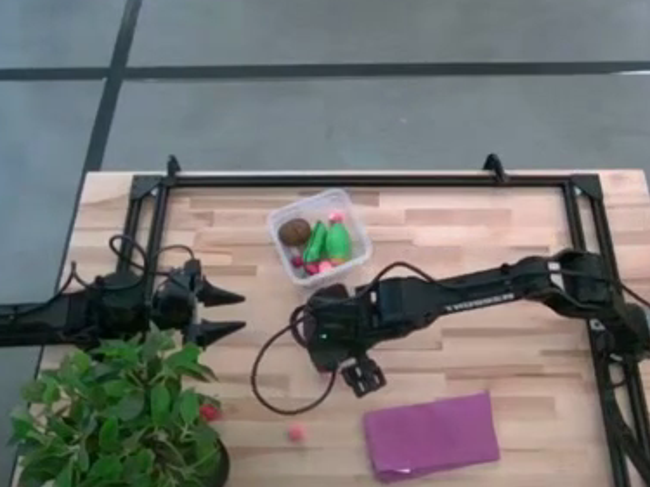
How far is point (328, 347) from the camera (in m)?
0.848
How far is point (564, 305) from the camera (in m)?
0.703
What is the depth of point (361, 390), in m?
0.869
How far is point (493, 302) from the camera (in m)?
0.721
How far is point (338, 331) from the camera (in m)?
0.777
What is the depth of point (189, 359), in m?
0.849
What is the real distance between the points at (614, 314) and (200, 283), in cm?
65.3
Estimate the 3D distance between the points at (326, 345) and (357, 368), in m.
0.083
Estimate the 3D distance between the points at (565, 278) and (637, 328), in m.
0.234
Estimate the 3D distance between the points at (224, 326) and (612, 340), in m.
0.635
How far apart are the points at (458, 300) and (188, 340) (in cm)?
41.9
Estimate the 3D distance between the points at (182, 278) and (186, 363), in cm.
13.2
